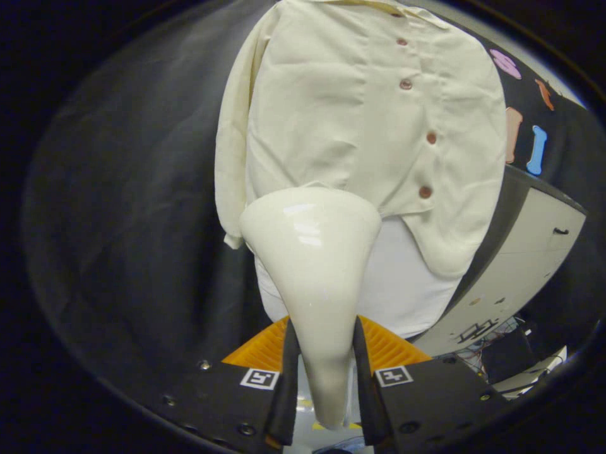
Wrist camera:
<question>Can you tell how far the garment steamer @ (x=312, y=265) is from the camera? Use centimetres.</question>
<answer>~13.1 cm.</answer>
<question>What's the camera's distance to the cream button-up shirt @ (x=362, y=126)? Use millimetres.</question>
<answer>~204 mm.</answer>
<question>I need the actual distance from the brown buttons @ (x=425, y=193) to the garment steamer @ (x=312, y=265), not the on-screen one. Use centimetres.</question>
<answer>~18.4 cm.</answer>
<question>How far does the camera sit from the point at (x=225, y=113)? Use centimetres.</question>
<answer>~22.4 cm.</answer>
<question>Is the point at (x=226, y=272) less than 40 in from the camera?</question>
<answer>Yes.</answer>
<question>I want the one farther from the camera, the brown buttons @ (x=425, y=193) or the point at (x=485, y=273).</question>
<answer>The point at (x=485, y=273).</answer>
